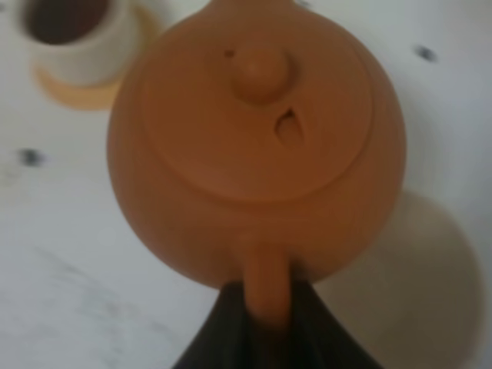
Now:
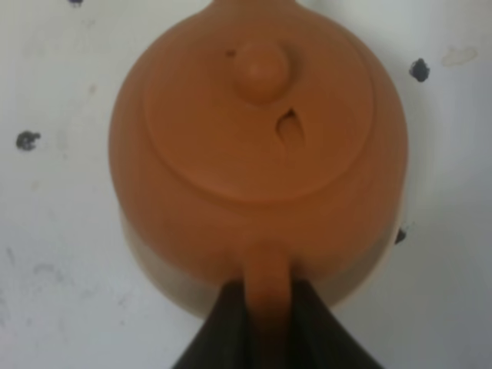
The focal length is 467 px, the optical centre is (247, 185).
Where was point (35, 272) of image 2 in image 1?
[151, 325]
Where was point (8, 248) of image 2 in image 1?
[129, 300]
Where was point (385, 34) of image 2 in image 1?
[475, 172]
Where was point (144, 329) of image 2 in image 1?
out of view
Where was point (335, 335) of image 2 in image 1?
on the gripper
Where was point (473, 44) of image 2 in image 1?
out of view
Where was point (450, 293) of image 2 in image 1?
out of view
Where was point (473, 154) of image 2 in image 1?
out of view
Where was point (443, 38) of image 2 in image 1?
out of view
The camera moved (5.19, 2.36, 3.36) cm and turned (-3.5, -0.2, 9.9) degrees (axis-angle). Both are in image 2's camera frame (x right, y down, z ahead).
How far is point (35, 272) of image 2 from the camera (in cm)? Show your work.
In image 1: (151, 325)
Lens distortion: small
Corrected for the turn = (151, 325) rotated by (3.5, 0.2, -9.9) degrees = (177, 308)
Parallax in x = 177 − 35 = 142 px
Pixels from centre = 177 − 247 = -70 px
Depth = (focal length × move right − pixels from centre × move ahead) / parallax = (467 × 5.19 − (-70) × 3.36) / 142 = (2423.73 − (-235.2)) / 142 = 2658.93 / 142 = 18.7 cm
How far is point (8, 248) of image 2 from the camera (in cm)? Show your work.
In image 1: (129, 300)
Lens distortion: small
Corrected for the turn = (129, 300) rotated by (3.5, 0.2, -9.9) degrees = (151, 288)
Parallax in x = 151 − 8 = 143 px
Pixels from centre = 151 − 247 = -96 px
Depth = (focal length × move right − pixels from centre × move ahead) / parallax = (467 × 5.19 − (-96) × 3.36) / 143 = (2423.73 − (-322.56)) / 143 = 2746.29 / 143 = 19.2 cm
